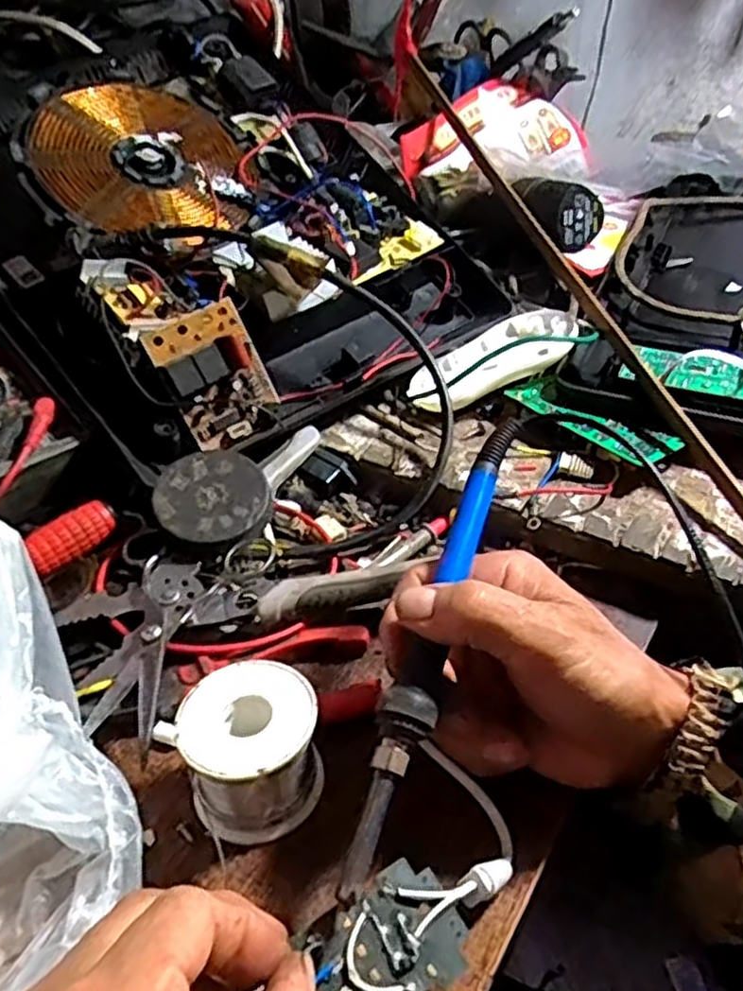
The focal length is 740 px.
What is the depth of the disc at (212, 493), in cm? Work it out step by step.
Opposite edges: (150, 499), (273, 499)
True span across the line of sight ≈ 6.4 cm
Apparent span = 273 - 150 = 123 px
Distance = focal length · true span / apparent span = 740 · 6.4 / 123 = 38.5 cm
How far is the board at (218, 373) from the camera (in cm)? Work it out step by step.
Opposite edges: (182, 314), (243, 441)
True span across the line of sight ≈ 8.3 cm
Apparent span = √((243 - 182)² + (441 - 314)²) = 141 px
Distance = focal length · true span / apparent span = 740 · 8.3 / 141 = 43.6 cm
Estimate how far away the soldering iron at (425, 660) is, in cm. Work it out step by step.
Opposite edges: (508, 419), (343, 907)
True span across the line of sight ≈ 20.6 cm
Apparent span = √((508 - 343)² + (907 - 419)²) = 515 px
Distance = focal length · true span / apparent span = 740 · 20.6 / 515 = 29.6 cm
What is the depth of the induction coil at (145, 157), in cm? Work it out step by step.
Opposite edges: (23, 154), (241, 154)
True span across the line of sight ≈ 15.0 cm
Apparent span = 241 - 23 = 218 px
Distance = focal length · true span / apparent span = 740 · 15.0 / 218 = 50.9 cm
